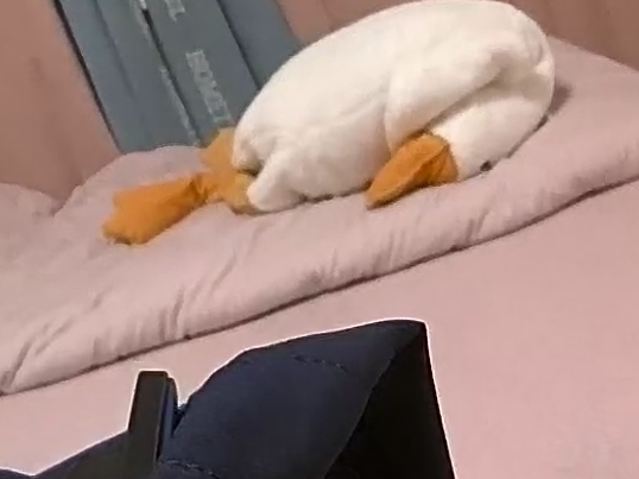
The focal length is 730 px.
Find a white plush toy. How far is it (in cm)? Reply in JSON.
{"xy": [421, 95], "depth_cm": 89.5}
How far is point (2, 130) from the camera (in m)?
1.66
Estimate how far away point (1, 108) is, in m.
1.65
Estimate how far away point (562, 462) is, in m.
0.46
